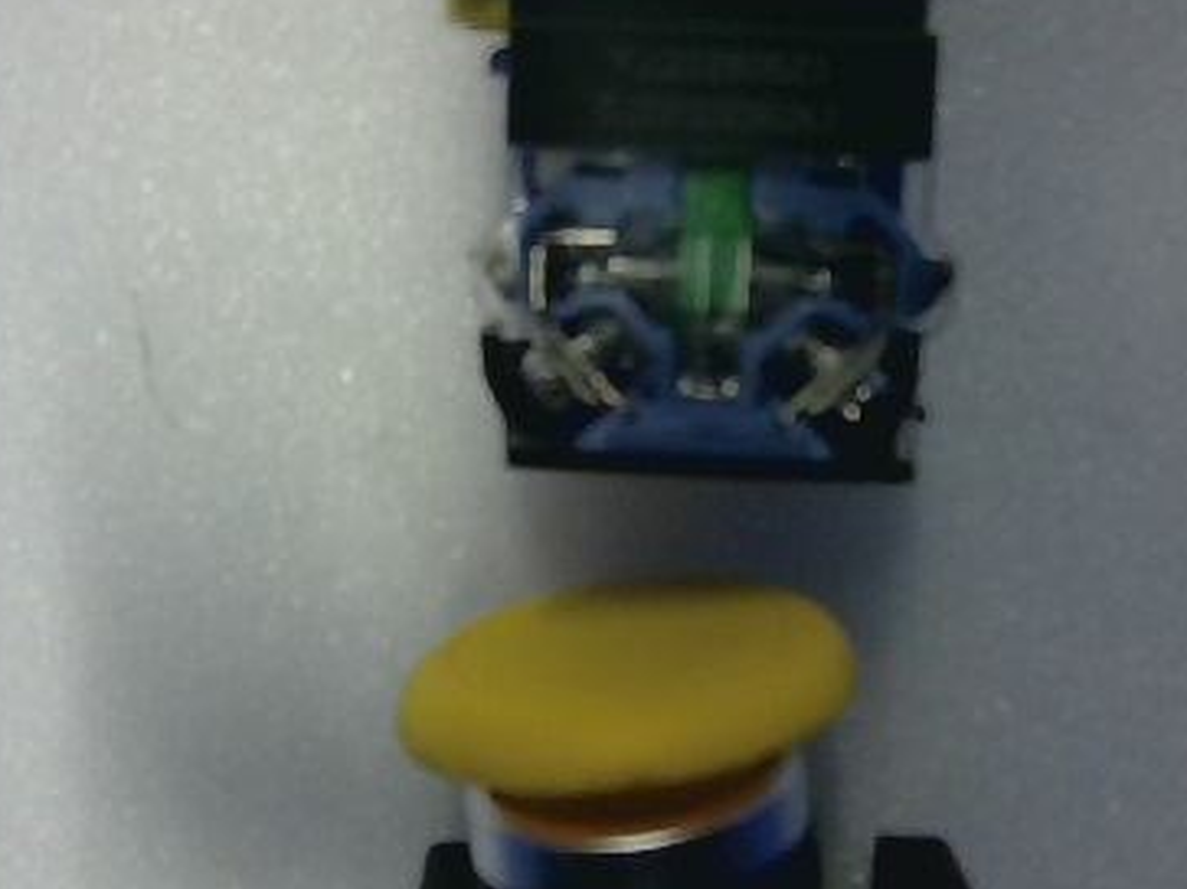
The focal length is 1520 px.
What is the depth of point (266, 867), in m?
0.156
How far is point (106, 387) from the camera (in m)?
0.151
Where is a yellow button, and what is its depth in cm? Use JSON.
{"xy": [616, 687], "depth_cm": 12.6}
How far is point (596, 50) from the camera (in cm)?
11.5
